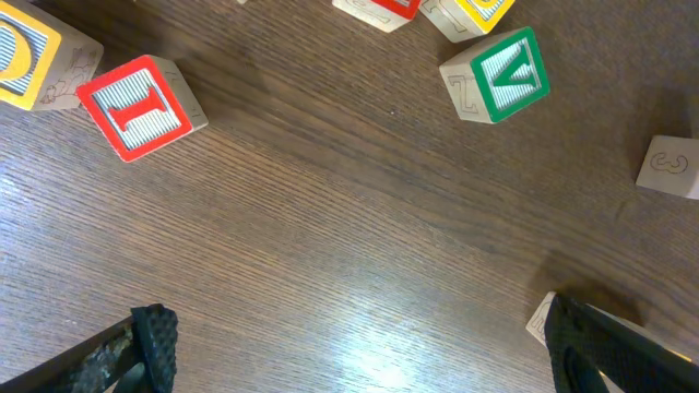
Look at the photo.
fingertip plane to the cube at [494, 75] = 8.5 cm
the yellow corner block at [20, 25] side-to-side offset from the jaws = Left 10.7 cm
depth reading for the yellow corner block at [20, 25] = 11.5 cm
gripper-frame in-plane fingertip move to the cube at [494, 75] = Right 6.1 cm; up 5.3 cm
